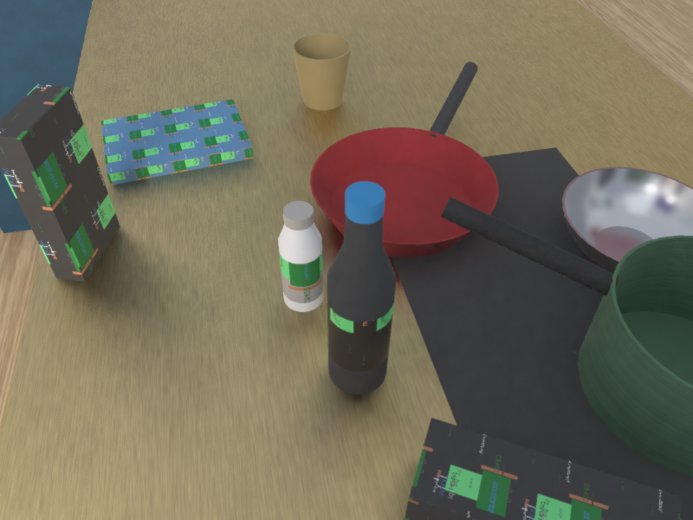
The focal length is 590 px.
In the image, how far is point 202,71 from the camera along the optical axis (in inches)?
40.75

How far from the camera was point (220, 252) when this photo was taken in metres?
0.721

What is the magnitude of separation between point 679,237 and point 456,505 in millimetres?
350

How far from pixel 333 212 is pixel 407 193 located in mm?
108

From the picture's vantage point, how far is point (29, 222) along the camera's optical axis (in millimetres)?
625

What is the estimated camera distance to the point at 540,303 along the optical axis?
0.669m

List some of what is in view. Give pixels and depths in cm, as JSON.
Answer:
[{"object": "pan", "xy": [410, 178], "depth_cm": 82.0}, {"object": "box", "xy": [57, 180], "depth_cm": 60.8}, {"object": "bottle", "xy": [360, 295], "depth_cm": 48.2}]

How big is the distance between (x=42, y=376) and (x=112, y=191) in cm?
29.4

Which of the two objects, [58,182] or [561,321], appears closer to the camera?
[58,182]

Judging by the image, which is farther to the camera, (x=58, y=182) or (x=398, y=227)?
(x=398, y=227)

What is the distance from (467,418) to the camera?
0.567m

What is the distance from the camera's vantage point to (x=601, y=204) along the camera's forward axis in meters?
0.763

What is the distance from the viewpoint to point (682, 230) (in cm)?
72.8

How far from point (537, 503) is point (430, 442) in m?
0.091

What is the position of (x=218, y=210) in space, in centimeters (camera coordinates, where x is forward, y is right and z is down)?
(77.6, -16.9, -6.6)

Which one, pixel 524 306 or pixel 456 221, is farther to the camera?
pixel 524 306

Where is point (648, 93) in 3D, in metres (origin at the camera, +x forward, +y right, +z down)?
(1.000, 0.513, -0.283)

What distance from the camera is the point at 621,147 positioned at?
88.7 cm
